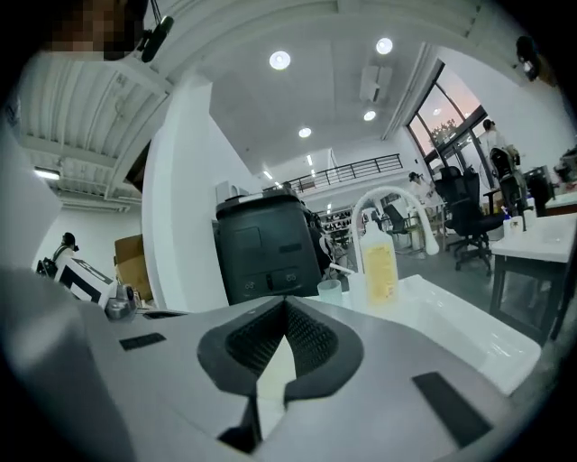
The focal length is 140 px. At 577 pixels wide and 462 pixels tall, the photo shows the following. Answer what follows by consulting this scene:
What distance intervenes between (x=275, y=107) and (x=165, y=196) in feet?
15.308

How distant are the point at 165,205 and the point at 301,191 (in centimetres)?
535.2

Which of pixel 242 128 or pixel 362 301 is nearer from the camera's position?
pixel 362 301

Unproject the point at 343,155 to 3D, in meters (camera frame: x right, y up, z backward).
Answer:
(2.317, 3.110, -5.144)

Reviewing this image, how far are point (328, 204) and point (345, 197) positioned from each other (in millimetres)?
753

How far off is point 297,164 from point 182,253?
6018mm

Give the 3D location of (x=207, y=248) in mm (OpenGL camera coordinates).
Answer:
(-407, -98, -630)

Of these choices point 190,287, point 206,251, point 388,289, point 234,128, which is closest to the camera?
point 388,289

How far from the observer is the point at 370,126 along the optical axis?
4.134m

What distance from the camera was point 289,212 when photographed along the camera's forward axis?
2.440ft

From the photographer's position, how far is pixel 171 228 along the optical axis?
1.500 ft

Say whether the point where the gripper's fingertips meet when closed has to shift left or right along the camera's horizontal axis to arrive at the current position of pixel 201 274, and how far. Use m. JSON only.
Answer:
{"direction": "left", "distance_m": 0.392}

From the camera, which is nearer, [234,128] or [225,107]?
[225,107]

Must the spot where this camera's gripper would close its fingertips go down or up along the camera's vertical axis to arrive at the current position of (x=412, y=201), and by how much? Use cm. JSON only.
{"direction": "up", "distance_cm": 11.3}

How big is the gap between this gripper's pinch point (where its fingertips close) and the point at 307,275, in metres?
0.641

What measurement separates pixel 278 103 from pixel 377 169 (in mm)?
4384

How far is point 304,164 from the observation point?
18.398 ft

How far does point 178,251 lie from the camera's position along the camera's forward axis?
1.538ft

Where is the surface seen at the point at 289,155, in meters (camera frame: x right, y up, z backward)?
(0.070, 3.173, -5.473)

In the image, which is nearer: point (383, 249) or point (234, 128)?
point (383, 249)

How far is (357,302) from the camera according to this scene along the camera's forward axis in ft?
1.215

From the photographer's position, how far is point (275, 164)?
575.1 centimetres

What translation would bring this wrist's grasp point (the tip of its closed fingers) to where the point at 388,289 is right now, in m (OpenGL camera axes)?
(0.302, -0.125, -0.226)

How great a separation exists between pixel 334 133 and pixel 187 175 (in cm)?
574.4

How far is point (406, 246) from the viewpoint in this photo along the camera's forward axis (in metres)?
2.493

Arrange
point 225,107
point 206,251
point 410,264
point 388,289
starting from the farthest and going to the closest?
point 225,107
point 410,264
point 206,251
point 388,289

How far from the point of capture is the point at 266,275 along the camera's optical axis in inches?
27.50
